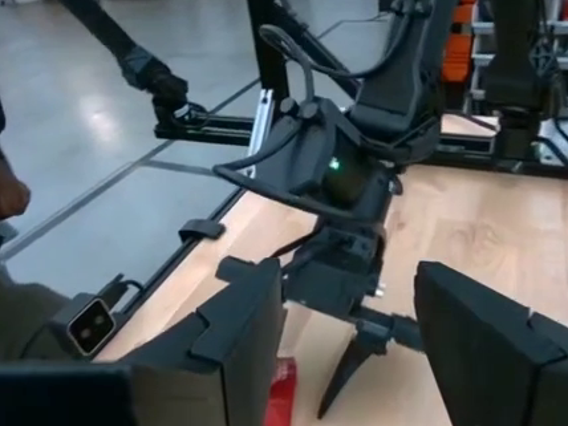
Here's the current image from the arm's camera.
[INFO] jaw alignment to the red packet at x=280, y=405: left 1.2 inches and down 8.5 inches
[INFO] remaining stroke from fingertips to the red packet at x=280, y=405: 6.6 inches
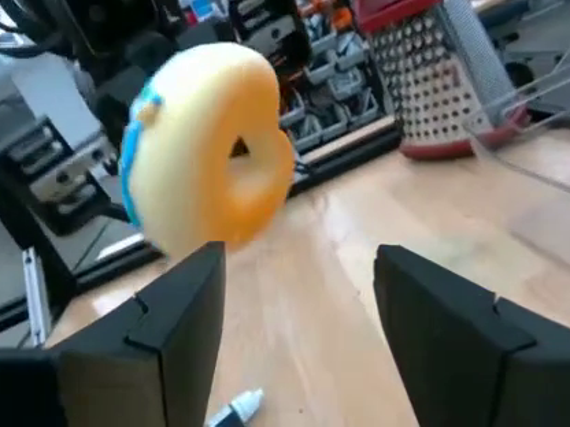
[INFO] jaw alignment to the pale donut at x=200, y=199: left 1.1 inches and up 0.1 inches
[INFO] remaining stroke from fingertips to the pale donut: 1.4 inches
